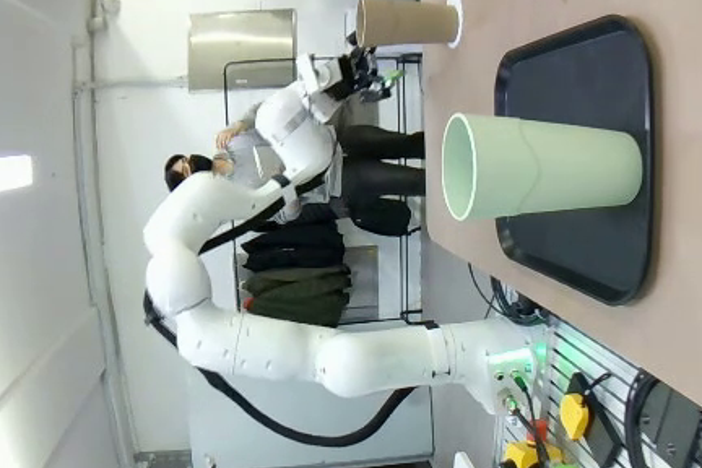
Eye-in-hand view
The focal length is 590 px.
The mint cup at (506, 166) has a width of 2.9 inches.
